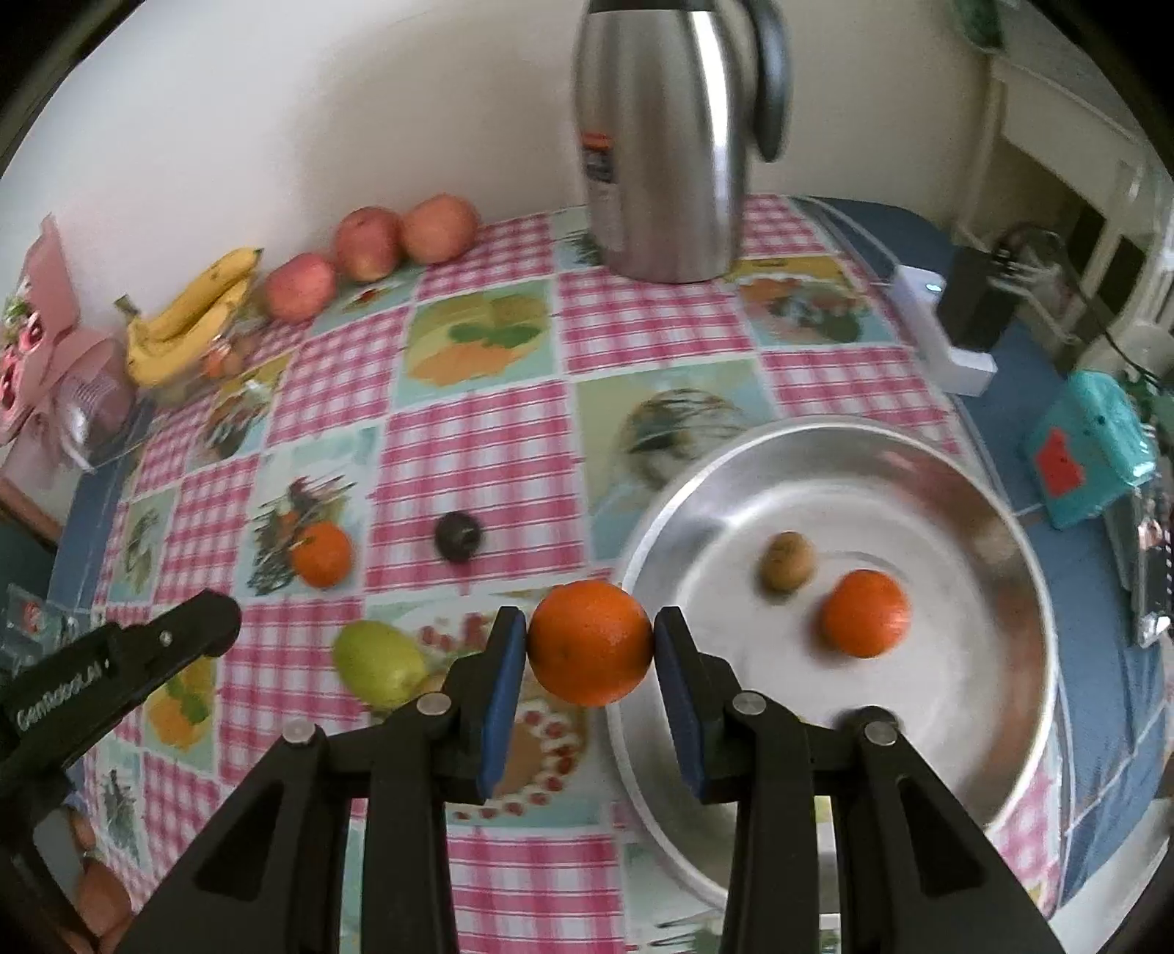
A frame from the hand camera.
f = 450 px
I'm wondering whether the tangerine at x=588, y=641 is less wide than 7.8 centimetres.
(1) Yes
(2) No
(1)
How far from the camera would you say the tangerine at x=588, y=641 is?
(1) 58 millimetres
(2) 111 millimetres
(2)
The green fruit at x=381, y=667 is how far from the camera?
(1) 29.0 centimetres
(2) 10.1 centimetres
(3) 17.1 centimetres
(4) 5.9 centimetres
(3)
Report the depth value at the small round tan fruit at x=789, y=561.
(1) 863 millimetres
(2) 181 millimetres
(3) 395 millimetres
(2)
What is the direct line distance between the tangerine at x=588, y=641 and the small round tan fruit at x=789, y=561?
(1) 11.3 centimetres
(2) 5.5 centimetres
(1)
